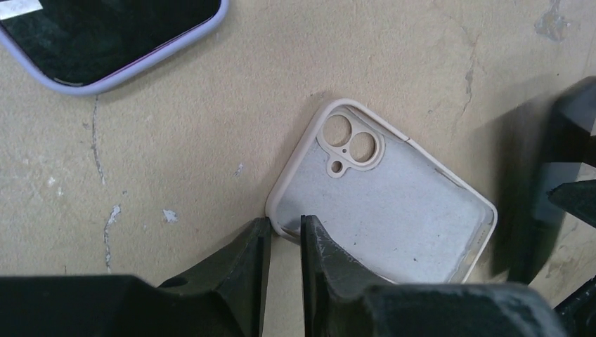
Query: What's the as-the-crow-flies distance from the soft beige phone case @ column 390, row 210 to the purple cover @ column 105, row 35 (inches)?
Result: The distance from the soft beige phone case @ column 390, row 210 to the purple cover @ column 105, row 35 is 6.3 inches.
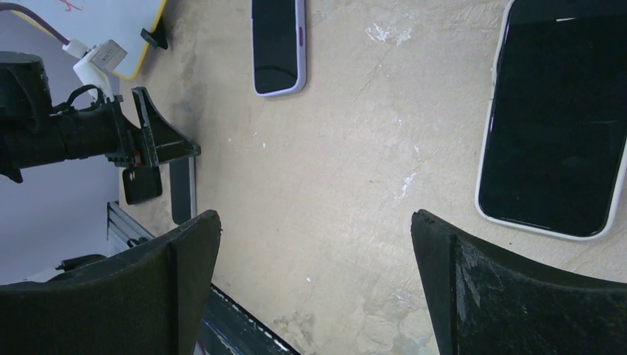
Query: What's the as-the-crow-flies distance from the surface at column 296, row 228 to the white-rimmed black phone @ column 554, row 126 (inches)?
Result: The distance from the surface at column 296, row 228 to the white-rimmed black phone @ column 554, row 126 is 10.1 inches.
